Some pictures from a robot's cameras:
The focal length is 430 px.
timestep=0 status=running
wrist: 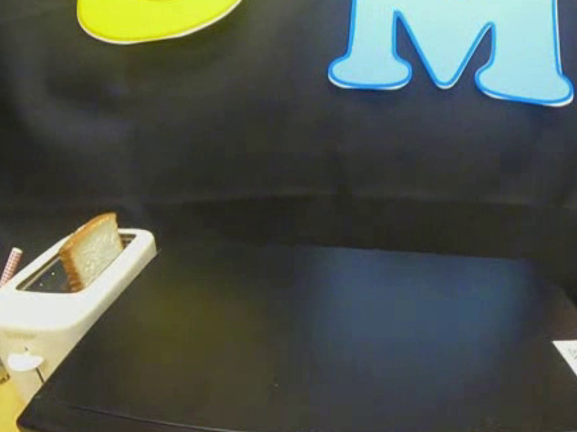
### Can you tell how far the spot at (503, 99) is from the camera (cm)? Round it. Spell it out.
fifty-three centimetres

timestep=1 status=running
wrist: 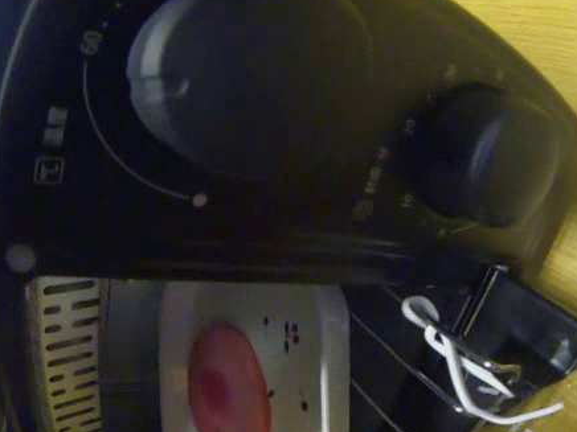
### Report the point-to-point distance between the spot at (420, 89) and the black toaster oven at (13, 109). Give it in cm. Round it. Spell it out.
eight centimetres

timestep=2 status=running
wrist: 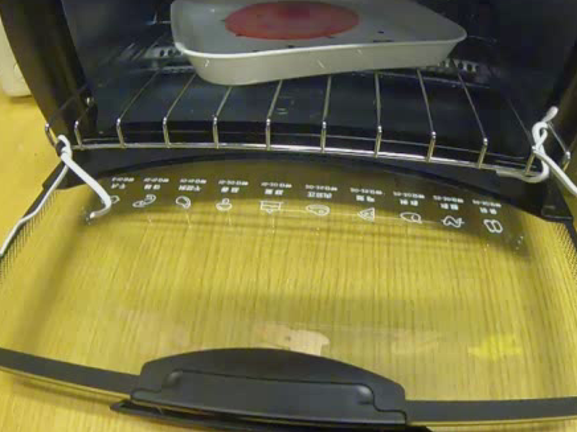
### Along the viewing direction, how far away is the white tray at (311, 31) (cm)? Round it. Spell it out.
twenty-three centimetres

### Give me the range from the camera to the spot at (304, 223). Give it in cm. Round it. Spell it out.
twenty-two centimetres

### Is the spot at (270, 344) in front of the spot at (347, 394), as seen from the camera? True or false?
false

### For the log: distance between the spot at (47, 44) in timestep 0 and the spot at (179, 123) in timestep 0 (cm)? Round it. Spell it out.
twenty-nine centimetres

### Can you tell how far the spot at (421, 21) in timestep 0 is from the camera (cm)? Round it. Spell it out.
fifty-one centimetres

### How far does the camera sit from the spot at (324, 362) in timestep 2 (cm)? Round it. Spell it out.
twelve centimetres

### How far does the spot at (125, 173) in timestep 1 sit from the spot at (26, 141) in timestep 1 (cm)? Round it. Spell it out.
two centimetres

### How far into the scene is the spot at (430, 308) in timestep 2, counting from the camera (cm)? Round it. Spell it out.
eighteen centimetres

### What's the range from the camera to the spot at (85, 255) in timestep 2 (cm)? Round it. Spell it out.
twenty-one centimetres

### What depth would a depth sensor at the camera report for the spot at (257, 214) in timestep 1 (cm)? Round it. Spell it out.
eight centimetres

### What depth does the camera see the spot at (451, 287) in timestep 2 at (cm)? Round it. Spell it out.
nineteen centimetres

